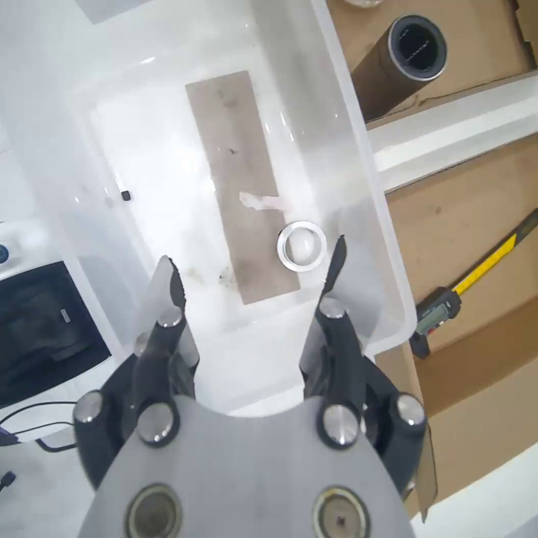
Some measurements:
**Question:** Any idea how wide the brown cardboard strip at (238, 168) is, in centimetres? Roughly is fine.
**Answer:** 6 centimetres

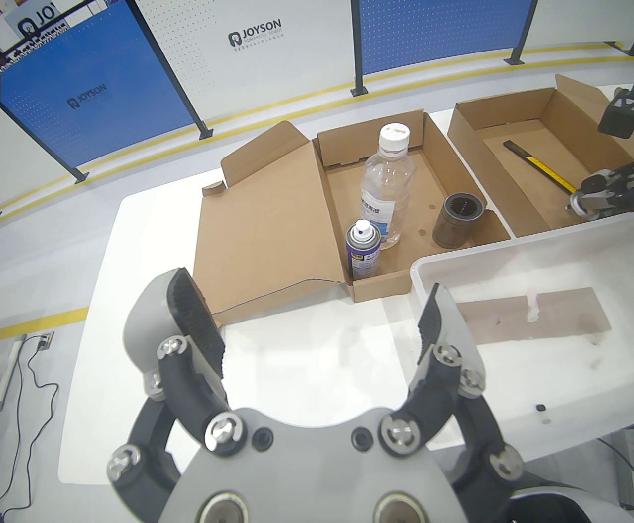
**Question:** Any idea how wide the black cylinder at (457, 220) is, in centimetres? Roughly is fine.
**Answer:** 5 centimetres

